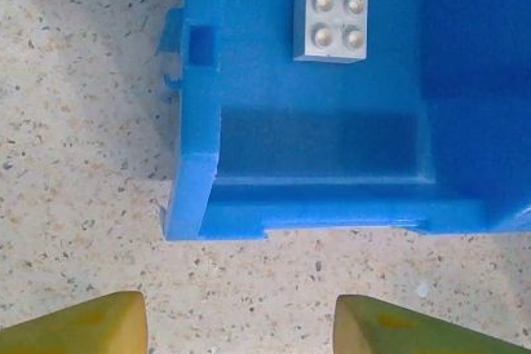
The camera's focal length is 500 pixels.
In the left-right direction, the blue tray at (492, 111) is displaced from the claw by 11 centimetres to the right.
